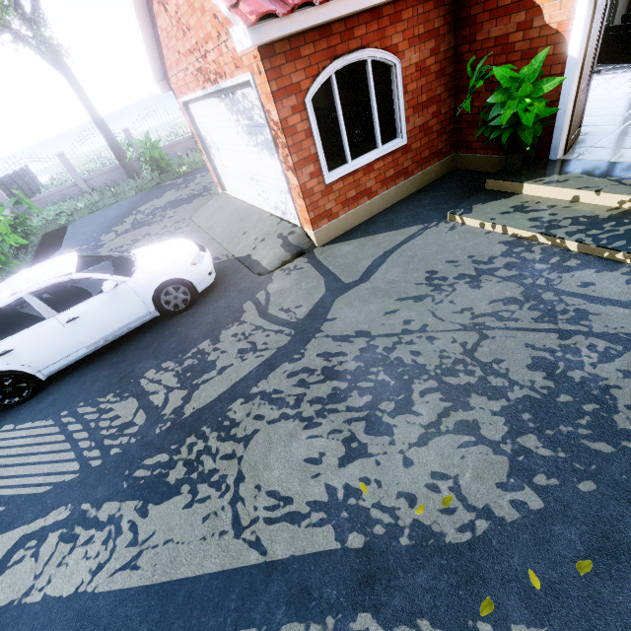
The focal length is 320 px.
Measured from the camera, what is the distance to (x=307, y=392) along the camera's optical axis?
11.9ft

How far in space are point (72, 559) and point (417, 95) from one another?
8.19 metres

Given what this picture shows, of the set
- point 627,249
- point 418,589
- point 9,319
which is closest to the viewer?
point 418,589

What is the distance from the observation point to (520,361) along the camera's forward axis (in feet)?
10.5

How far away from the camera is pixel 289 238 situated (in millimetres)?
6242

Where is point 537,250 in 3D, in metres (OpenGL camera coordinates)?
(3.08, 0.89, -4.37)

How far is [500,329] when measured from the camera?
3547 millimetres

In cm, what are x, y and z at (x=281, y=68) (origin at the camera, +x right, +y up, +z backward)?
(-49, 355, -454)

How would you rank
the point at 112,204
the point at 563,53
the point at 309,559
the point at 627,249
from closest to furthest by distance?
the point at 309,559 < the point at 627,249 < the point at 563,53 < the point at 112,204

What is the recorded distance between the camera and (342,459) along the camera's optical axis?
9.62ft

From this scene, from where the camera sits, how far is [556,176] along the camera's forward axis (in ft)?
16.5

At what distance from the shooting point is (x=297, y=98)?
4816 mm

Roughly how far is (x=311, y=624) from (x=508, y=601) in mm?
1287

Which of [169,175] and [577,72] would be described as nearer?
[577,72]

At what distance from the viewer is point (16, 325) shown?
5.41 m

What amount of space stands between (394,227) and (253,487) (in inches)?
194

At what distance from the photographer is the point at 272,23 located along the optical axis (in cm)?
383

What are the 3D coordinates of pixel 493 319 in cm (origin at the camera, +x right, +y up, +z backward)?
(207, -5, -368)

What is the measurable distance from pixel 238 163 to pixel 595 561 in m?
8.64

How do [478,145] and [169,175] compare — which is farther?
[169,175]

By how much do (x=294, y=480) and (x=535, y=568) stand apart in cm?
185

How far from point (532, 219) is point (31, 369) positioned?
26.0ft

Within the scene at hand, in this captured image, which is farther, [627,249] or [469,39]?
[469,39]
